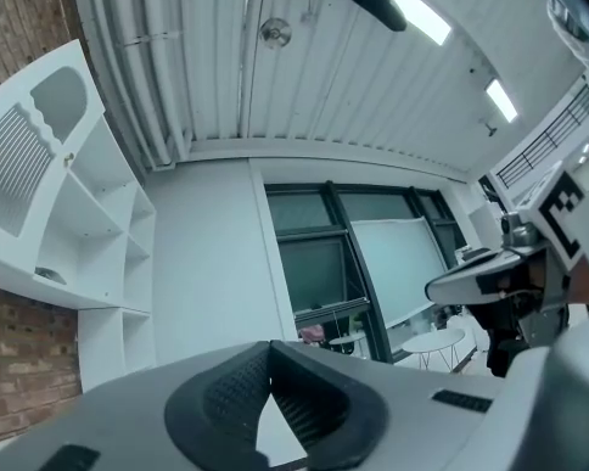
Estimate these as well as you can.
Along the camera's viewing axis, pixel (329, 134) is 7 feet out.
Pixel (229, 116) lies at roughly 5 feet from the camera.
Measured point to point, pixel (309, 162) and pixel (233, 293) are 5 feet apart.
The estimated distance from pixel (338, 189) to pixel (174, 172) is 6 feet.
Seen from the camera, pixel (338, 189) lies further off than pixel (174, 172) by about 3 feet.
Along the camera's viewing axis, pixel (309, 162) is 6 feet out.
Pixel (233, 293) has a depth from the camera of 4 feet.
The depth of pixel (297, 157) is 6 feet.
